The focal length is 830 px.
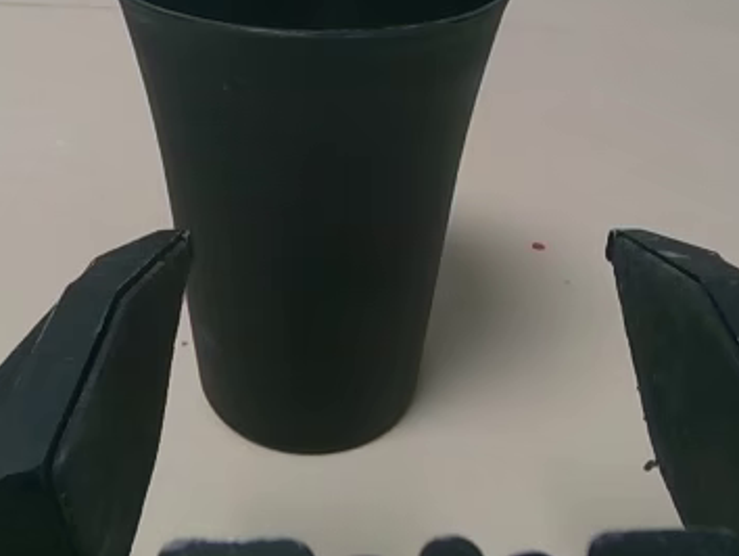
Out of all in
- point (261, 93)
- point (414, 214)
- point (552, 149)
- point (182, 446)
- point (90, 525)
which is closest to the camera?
point (90, 525)

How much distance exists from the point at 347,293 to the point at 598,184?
0.180 m

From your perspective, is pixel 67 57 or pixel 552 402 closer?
pixel 552 402

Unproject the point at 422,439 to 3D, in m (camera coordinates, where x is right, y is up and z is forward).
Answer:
(0.014, -0.042, 0.221)

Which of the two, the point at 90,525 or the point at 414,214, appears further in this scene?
the point at 414,214

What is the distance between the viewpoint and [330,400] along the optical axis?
20.3cm

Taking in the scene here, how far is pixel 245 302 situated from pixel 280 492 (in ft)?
0.164

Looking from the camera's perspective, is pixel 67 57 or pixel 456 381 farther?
pixel 67 57

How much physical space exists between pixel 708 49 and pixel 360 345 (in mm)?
348

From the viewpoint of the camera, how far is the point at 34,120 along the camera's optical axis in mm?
346

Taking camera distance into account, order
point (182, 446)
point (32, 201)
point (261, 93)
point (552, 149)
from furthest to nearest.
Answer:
point (552, 149), point (32, 201), point (182, 446), point (261, 93)

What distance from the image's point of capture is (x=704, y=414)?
9.9 centimetres

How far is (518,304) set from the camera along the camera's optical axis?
0.878ft

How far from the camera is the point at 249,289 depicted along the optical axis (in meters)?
0.185

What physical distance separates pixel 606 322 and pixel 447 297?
49 millimetres

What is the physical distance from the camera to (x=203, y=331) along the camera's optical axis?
207 mm

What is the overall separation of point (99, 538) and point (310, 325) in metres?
0.102

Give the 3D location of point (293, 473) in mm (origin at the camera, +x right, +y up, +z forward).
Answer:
(-19, -48, 210)

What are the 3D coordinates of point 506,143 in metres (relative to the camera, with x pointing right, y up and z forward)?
(0.058, 0.058, 0.353)

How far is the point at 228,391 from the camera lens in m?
0.212

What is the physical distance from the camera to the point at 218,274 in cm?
18.7

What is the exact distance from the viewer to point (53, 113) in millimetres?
353

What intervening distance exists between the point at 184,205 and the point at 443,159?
0.058 metres
